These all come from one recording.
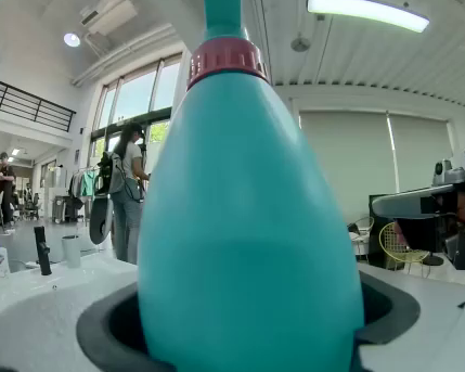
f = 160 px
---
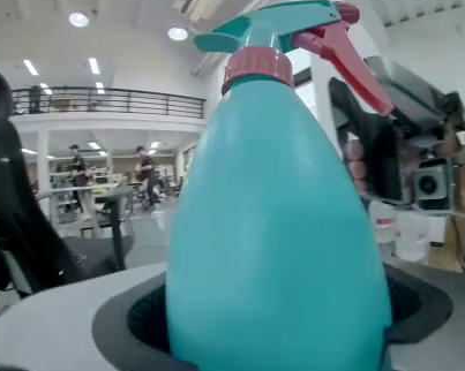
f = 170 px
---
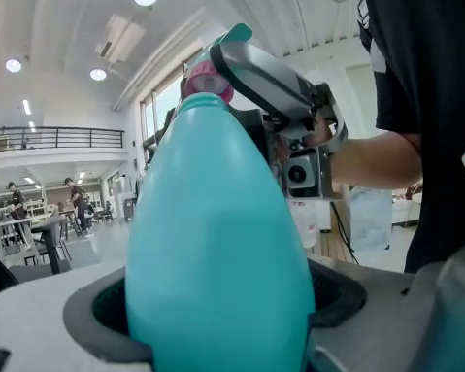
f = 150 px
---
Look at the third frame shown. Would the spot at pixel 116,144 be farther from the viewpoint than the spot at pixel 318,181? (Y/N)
Y.
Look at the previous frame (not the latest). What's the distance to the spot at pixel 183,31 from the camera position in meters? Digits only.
4.05
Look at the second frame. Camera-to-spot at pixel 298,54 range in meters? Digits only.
2.90
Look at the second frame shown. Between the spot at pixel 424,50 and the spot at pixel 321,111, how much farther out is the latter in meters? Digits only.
1.50
